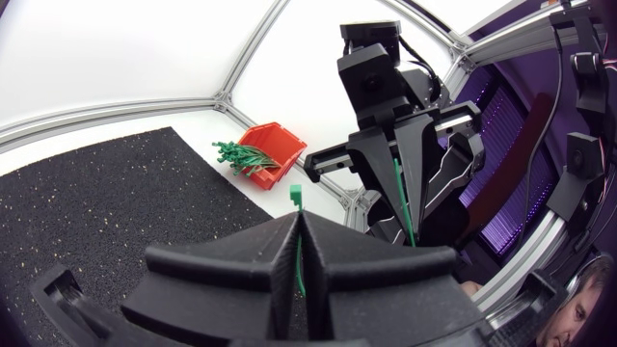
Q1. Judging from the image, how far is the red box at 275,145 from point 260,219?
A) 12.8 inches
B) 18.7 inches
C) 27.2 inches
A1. A

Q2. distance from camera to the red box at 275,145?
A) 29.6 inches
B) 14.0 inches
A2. A

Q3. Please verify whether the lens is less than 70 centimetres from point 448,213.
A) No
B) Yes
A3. A

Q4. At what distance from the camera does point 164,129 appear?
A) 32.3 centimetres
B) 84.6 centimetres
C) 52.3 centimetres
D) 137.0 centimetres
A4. C

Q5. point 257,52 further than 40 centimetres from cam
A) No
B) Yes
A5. B

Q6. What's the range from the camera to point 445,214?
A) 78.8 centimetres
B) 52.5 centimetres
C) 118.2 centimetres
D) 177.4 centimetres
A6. C

